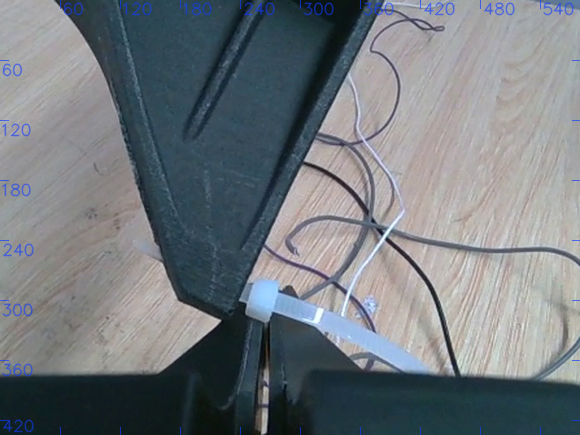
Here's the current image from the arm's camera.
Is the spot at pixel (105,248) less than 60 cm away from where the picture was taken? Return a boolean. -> True
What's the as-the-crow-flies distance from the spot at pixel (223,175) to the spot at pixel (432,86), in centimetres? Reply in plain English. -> A straight line from the spot at pixel (223,175) to the spot at pixel (432,86) would be 37.4 cm long.
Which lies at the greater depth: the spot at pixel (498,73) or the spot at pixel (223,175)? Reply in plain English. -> For the spot at pixel (498,73) versus the spot at pixel (223,175), the deeper object is the spot at pixel (498,73).
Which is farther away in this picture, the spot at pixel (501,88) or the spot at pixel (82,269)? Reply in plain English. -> Between the spot at pixel (501,88) and the spot at pixel (82,269), the object deeper in the scene is the spot at pixel (501,88).
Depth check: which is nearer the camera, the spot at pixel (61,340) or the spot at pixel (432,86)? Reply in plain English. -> When the spot at pixel (61,340) and the spot at pixel (432,86) are compared by distance to the camera, the closer is the spot at pixel (61,340).
